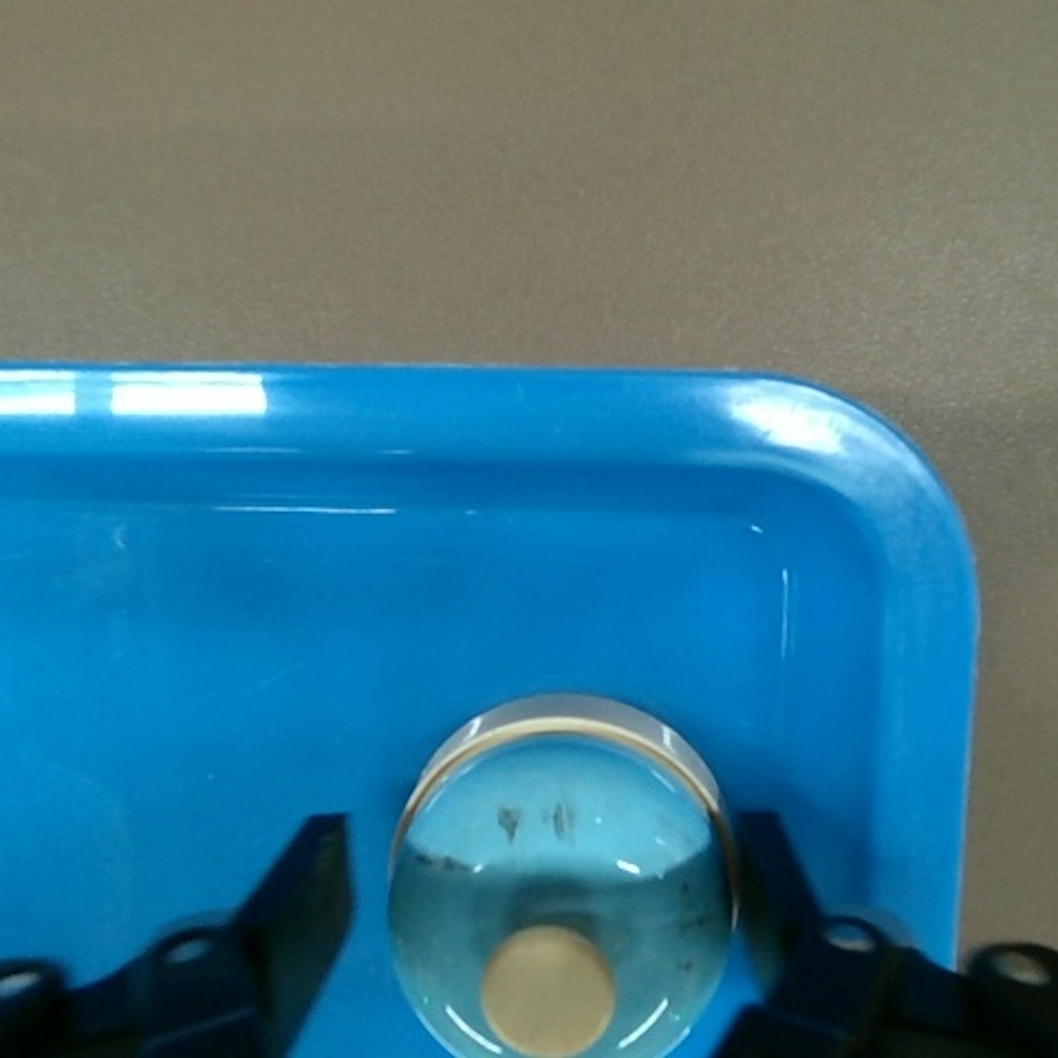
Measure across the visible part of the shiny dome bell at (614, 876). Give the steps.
Real span ≈ 5.7 cm
Opposite edges: (391, 876), (737, 876)
Span in the image = 737 − 391 = 346 px
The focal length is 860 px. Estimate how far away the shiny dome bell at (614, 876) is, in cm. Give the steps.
Depth = focal length × real span ÷ span in the image = 860 × 5.7 ÷ 346 = 14.2 cm
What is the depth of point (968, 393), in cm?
15.6
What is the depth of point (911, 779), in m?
0.13
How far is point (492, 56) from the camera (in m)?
0.15
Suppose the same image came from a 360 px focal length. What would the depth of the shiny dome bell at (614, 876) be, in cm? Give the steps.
Depth = focal length × real span ÷ span in the image = 360 × 5.7 ÷ 346 = 5.9 cm
